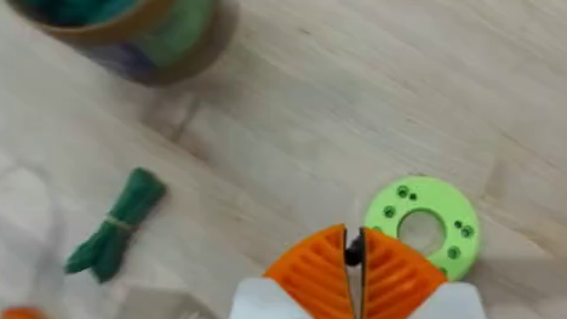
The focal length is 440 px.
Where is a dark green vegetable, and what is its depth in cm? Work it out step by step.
Pixel: (119, 224)
Endpoints: (89, 269), (157, 178)
Span in pixels = √((157 − 89)² + (269 − 178)²) = 114 px
Real span ≈ 9.0 cm
Depth = focal length × real span ÷ span in pixels = 440 × 9.0 ÷ 114 = 34.7 cm
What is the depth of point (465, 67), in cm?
37.6
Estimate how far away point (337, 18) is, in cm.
39.1
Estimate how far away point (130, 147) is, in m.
0.391
